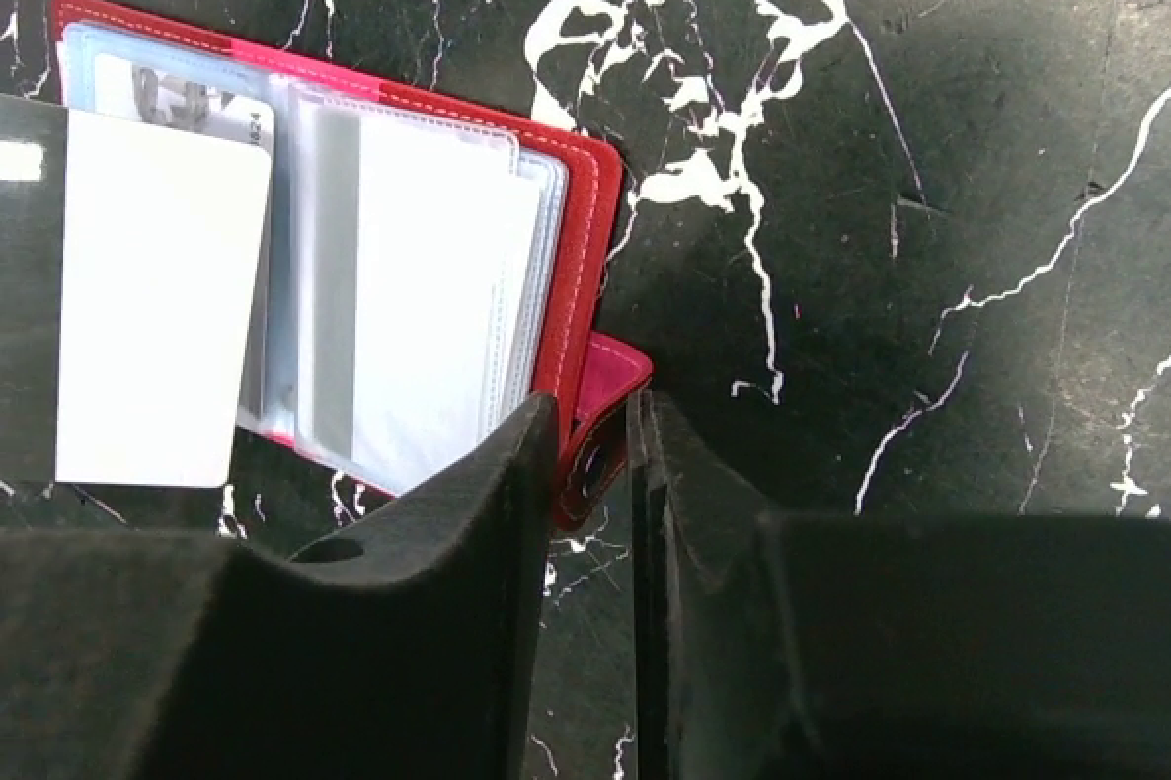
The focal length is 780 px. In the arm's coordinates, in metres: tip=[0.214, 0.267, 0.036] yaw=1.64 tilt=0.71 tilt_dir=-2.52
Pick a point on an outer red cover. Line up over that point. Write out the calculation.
Outer red cover: at (621, 370)
Going straight down, the gripper lands at: (628, 374)
Gap right in the image ≈ -0.001 m
Gap up in the image ≈ 0.001 m
Image right, in the arm's axes = (cos(yaw), sin(yaw)) = (cos(1.64), sin(1.64)) = (-0.069, 0.998)
Image up, in the arm's axes = (-sin(yaw), cos(yaw)) = (-0.998, -0.069)
Move = gap right × image right + gap up × image up = -0.001 × (-0.069, 0.998) + 0.001 × (-0.998, -0.069) = (-0.001, -0.001) m
Goal = tip + move = (0.214, 0.267) + (-0.001, -0.001) = (0.213, 0.266) m
Distance to move = √((-0.001)² + (-0.001)²) = 0.001 m
Lined up already (within 0.02 m)? 0.001 < 0.02, so yes
